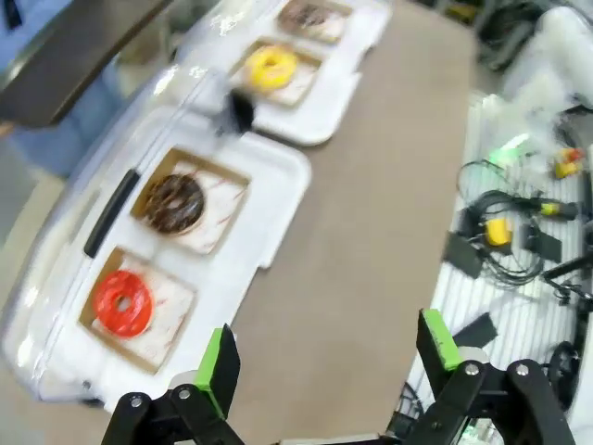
1. Has the spot at (x=253, y=224) got more than 100 centimeters of space between it and the camera?
Nope
2. Let me know the depth of the spot at (x=188, y=281).
45 centimeters
3. Quick one: depth of the spot at (x=360, y=183)?
53 centimeters
4. The spot at (x=290, y=37) — depth?
62 centimeters
